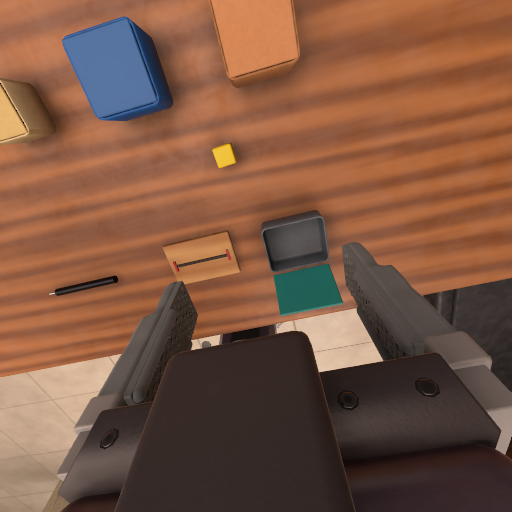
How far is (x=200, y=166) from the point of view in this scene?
1.422 ft

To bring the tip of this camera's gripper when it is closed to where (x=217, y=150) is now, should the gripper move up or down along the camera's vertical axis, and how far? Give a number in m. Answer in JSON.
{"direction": "up", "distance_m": 0.177}

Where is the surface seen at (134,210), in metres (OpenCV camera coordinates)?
(-0.219, -0.082, 0.467)

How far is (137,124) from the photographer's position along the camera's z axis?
0.40 meters

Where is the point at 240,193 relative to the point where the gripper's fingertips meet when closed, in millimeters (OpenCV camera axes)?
(-33, -126, 297)

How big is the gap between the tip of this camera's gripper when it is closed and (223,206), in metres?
0.33

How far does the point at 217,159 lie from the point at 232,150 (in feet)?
0.09

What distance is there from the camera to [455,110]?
399 millimetres

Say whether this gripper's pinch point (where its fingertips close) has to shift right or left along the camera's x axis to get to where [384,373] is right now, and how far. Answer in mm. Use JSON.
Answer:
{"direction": "right", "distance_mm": 26}

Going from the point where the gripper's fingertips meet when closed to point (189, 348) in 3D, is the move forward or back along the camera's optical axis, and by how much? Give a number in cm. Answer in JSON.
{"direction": "back", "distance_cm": 2.0}

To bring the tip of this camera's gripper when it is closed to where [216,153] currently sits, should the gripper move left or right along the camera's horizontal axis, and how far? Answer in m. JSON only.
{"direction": "left", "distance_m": 0.066}

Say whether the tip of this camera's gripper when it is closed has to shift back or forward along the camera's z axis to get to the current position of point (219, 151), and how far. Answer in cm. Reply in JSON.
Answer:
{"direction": "forward", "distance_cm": 23.8}

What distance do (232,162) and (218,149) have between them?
0.03m

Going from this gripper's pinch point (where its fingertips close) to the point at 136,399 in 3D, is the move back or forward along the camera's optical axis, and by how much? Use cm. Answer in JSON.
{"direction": "back", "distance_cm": 6.7}

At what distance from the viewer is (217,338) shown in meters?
1.59

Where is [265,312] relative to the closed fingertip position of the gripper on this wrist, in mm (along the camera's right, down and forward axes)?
(16, 109, 417)

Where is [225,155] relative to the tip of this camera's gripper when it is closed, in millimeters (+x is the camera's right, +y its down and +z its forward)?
(-52, -171, 241)

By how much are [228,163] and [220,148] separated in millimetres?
24

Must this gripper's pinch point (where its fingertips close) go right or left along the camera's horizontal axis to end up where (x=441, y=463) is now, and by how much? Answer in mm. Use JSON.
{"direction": "right", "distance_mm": 28}

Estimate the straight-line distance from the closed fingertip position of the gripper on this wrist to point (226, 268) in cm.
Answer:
35.7
